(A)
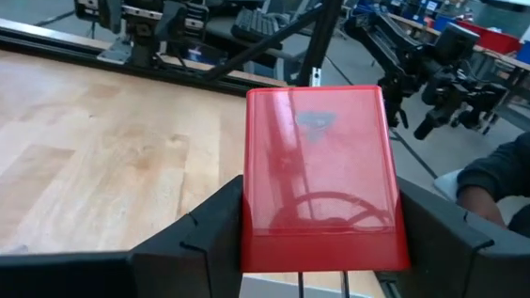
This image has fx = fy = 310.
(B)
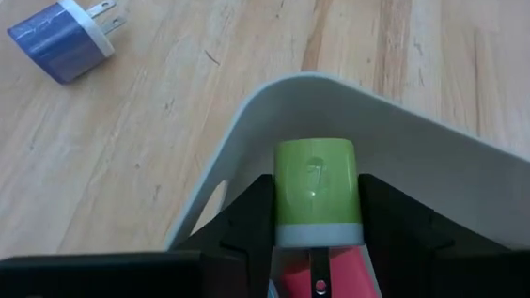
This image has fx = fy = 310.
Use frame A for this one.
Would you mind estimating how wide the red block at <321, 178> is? 1.7 inches, roughly.
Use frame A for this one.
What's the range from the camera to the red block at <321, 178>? 3.5 inches or so.
